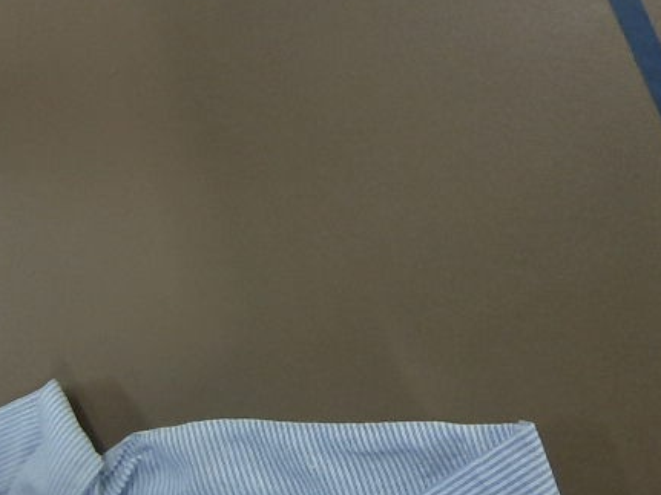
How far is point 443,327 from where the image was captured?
10.74 inches

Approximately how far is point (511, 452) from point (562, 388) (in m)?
0.03

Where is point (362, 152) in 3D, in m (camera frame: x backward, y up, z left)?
(-0.291, 0.039, -0.013)

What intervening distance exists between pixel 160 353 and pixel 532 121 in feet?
0.61

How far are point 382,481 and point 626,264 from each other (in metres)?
0.12

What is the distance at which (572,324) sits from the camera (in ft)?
0.84

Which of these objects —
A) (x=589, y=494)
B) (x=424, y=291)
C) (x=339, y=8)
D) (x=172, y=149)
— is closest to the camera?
(x=589, y=494)

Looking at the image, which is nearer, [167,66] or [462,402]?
[462,402]

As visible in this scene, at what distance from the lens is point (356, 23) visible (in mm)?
297

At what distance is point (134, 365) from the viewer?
32.2 cm

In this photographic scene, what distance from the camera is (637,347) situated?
0.808 feet

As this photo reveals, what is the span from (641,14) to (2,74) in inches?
11.92

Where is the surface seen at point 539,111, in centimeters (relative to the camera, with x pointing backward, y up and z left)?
(-26.7, 5.2, -8.0)

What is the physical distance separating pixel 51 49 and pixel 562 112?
248 millimetres

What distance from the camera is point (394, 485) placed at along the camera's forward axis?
27.1 cm

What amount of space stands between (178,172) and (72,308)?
0.08 meters

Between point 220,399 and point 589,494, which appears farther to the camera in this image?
point 220,399

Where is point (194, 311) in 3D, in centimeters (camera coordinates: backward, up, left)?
(-31.3, -2.8, 6.0)

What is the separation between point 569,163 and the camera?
26.1cm

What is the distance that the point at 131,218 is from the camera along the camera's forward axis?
330 mm

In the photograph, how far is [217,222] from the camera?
0.31 metres

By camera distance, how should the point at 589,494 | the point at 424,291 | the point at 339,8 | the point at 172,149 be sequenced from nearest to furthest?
the point at 589,494, the point at 424,291, the point at 339,8, the point at 172,149

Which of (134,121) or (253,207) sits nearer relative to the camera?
(253,207)
